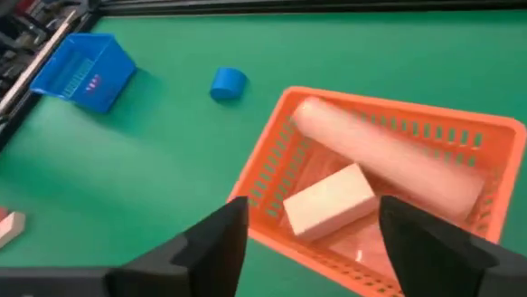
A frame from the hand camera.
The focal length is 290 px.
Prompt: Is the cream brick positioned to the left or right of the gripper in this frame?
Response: right

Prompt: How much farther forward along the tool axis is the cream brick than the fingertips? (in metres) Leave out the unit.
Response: 0.076

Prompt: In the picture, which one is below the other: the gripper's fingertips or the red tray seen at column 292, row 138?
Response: the gripper's fingertips

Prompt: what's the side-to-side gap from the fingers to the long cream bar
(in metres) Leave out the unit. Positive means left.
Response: -0.060

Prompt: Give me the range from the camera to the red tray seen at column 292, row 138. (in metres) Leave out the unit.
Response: 0.230

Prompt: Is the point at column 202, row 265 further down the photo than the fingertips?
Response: yes

